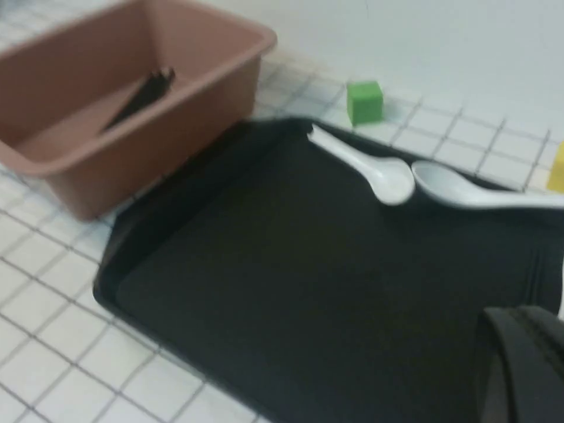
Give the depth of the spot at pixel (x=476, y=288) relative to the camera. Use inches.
16.2 in
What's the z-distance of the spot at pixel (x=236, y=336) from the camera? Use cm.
40.2 cm
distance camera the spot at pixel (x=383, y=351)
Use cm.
38.6 cm
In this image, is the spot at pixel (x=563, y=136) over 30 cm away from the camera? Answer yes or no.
yes
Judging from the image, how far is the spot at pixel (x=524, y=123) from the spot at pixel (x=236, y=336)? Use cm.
38.7 cm
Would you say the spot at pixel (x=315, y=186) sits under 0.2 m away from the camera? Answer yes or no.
no
